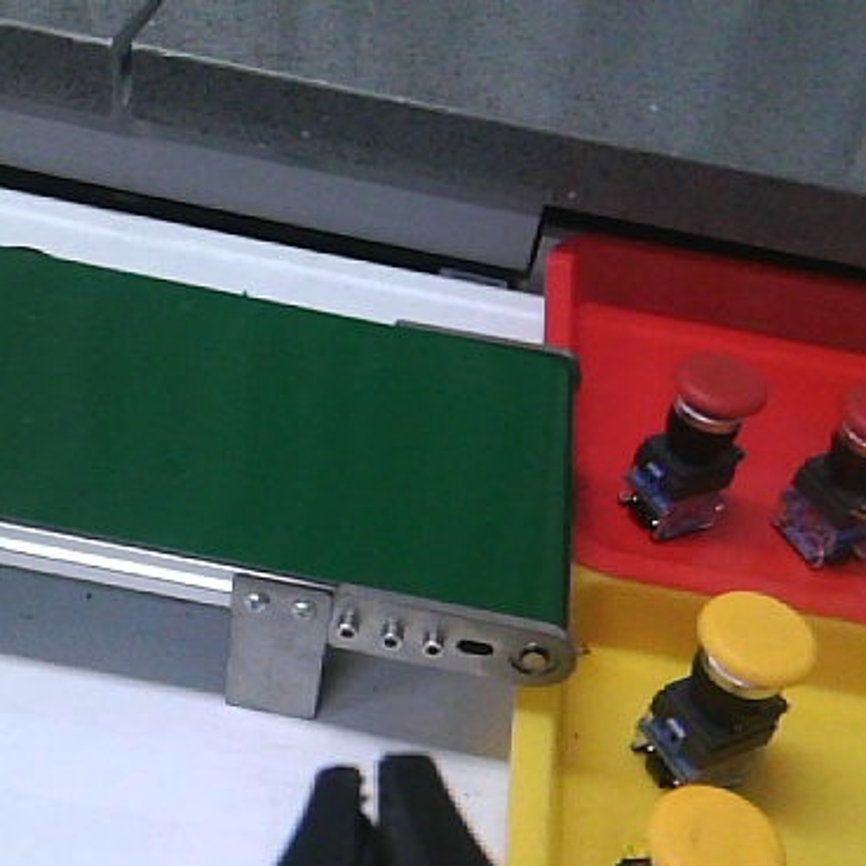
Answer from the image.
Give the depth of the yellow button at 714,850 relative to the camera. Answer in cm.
31 cm
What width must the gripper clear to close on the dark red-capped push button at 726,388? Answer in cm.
4 cm
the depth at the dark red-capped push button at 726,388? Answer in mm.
458 mm
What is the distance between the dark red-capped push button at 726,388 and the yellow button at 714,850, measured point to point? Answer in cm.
21 cm
